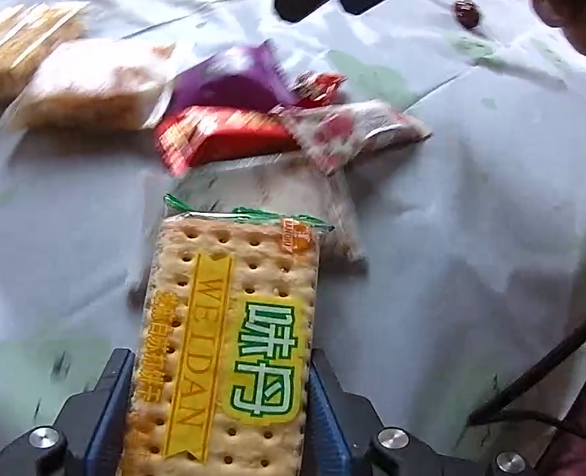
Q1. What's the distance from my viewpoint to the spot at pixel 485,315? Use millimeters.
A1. The spot at pixel 485,315 sits about 159 millimeters away.

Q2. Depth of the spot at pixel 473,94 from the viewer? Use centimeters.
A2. Its depth is about 25 centimeters.

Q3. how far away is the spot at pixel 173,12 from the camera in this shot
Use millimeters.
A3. Approximately 266 millimeters.

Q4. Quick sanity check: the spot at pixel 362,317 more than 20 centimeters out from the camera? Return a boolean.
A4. false

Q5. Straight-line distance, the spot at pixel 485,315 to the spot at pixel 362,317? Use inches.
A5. Best guess: 2 inches.

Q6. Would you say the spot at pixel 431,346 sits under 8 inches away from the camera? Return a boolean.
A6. true

